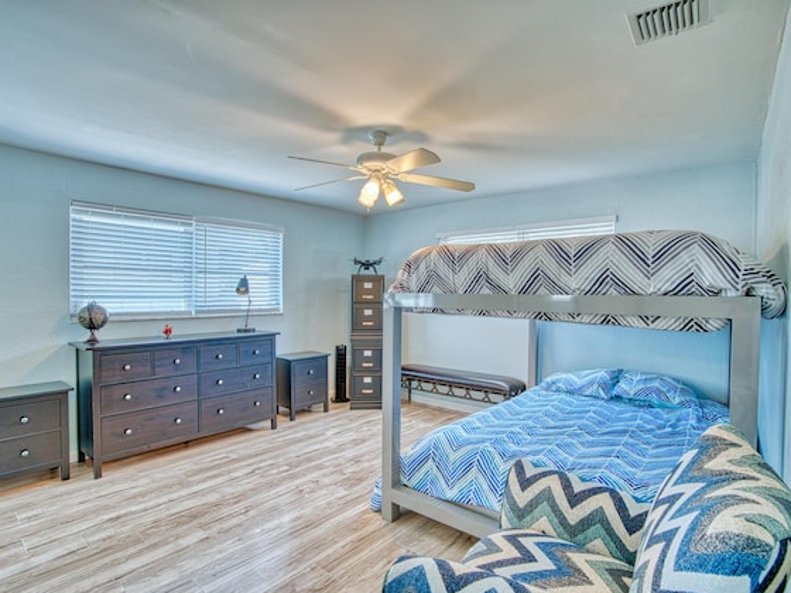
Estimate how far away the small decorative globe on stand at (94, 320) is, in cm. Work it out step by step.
Edges: (92, 301), (92, 344)
Actual size ≈ 34.2 cm
Size in pixels = 344 − 301 = 43 px
Focal length ≈ 420 px
Distance from the camera = focal length × actual size / size in pixels = 420 × 34.2 / 43 = 334.0 cm
